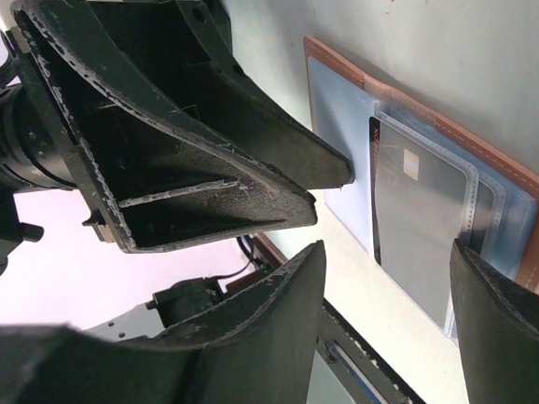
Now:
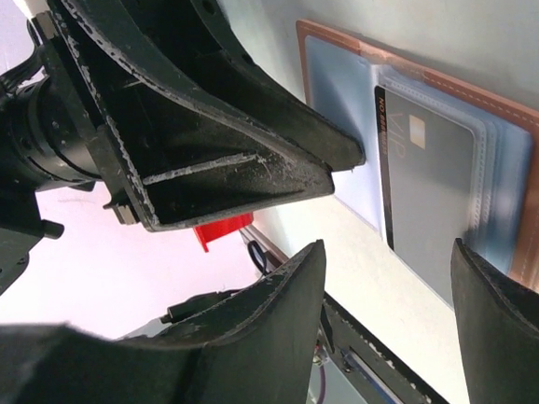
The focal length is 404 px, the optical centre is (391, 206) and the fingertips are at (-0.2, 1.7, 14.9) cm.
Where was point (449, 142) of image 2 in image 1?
[441, 181]
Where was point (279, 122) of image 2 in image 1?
[267, 138]
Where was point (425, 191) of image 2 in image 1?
[414, 216]
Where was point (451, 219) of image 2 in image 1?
[441, 243]
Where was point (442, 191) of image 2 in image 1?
[432, 218]
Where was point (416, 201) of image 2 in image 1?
[404, 223]
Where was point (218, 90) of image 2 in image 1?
[204, 105]
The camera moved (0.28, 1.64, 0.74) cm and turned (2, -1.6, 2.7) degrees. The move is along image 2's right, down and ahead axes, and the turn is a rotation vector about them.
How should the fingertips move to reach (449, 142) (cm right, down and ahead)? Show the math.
Match in image 1: (441, 181)
Lens distortion: small
With the camera's turn undone = (441, 181) rotated by (-2, 1.6, -2.7) degrees = (451, 192)
Parallax in y = 192 - 142 = 50 px
Pixels from centre = 192 - 206 = -14 px
Depth = (focal length × move down - pixels from centre × move ahead) / parallax = (404 × 1.64 - (-14) × 0.74) / 50 = (662.56 - (-10.36)) / 50 = 672.92 / 50 = 13.5 cm
Right of the camera = (x - centre x) × depth / focal length = (449 - 391) × 13.5 / 404 = 1.9 cm
Down from the camera = (y - centre y) × depth / focal length = (142 - 206) × 13.5 / 404 = -2.1 cm
From the fingertips = (right, down, depth) - fingertips = (1.9, -2.1, 13.5) - (-0.2, 1.7, 14.9) = (2.1, -3.8, -1.4) cm
Between the fingers? no
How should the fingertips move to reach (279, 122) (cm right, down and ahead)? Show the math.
Match in image 1: (267, 138)
Lens distortion: small
With the camera's turn undone = (267, 138) rotated by (-2, 1.6, -2.7) degrees = (277, 158)
Parallax in y = 158 - 122 = 36 px
Pixels from centre = 158 - 206 = -48 px
Depth = (focal length × move down - pixels from centre × move ahead) / parallax = (404 × 1.64 - (-48) × 0.74) / 36 = (662.56 - (-35.52)) / 36 = 698.08 / 36 = 19.4 cm
Right of the camera = (x - centre x) × depth / focal length = (279 - 391) × 19.4 / 404 = -5.4 cm
Down from the camera = (y - centre y) × depth / focal length = (122 - 206) × 19.4 / 404 = -4.0 cm
From the fingertips = (right, down, depth) - fingertips = (-5.4, -4.0, 19.4) - (-0.2, 1.7, 14.9) = (-5.2, -5.7, 4.5) cm
Between the fingers? no
